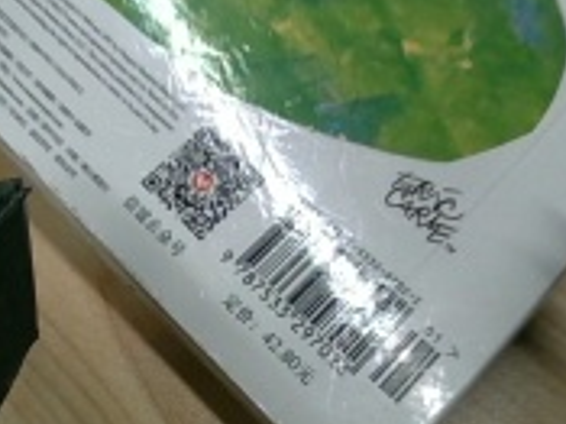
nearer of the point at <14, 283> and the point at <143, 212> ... The point at <14, 283>.
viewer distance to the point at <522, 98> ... 12 cm.
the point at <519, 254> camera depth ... 11 cm.
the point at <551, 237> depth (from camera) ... 11 cm.
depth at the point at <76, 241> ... 13 cm.
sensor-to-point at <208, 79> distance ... 12 cm.
